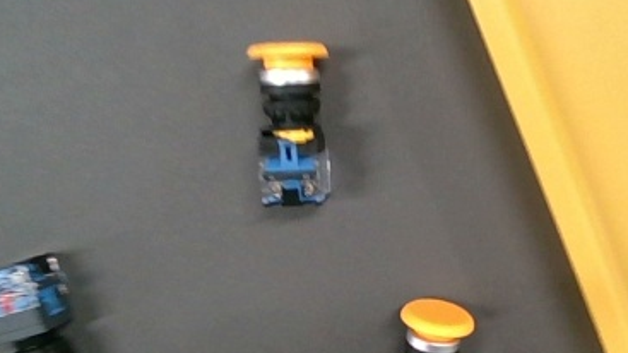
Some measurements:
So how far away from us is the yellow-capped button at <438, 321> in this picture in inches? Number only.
13.7
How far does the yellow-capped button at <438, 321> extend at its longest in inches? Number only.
1.5
